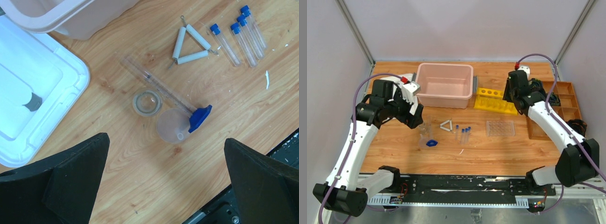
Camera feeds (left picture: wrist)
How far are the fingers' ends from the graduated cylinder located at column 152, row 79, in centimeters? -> It measures 22.0 cm.
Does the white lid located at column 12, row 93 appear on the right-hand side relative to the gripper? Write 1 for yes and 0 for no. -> 0
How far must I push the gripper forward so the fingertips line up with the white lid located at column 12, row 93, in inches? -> Around 6.2 in forward.
